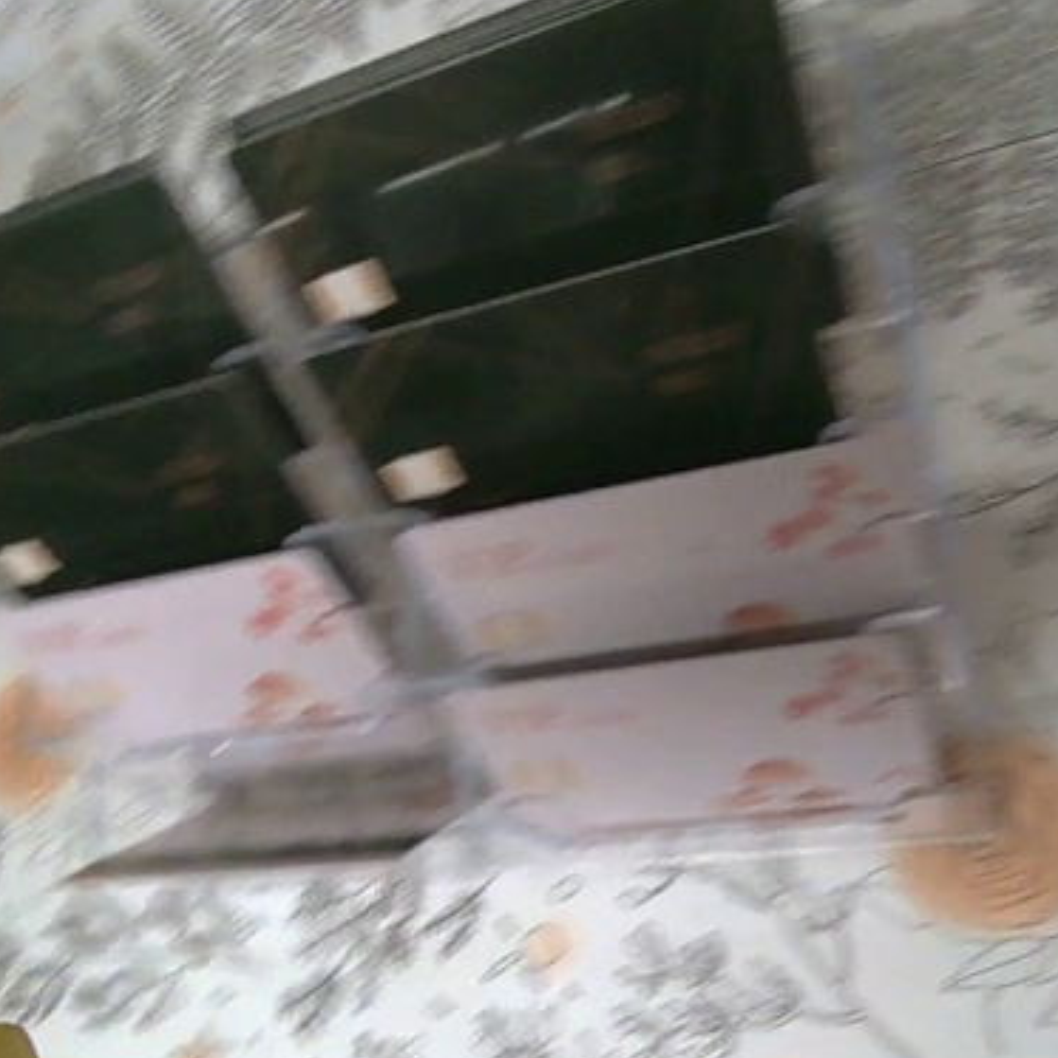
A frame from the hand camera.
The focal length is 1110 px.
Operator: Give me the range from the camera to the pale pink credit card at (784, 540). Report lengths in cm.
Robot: Roughly 18.1 centimetres.
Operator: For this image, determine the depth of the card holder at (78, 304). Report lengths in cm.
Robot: Estimated at 19.7 centimetres.
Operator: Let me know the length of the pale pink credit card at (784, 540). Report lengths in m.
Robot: 0.087 metres.
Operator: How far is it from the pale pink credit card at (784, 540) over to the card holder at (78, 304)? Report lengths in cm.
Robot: roughly 13.2 centimetres
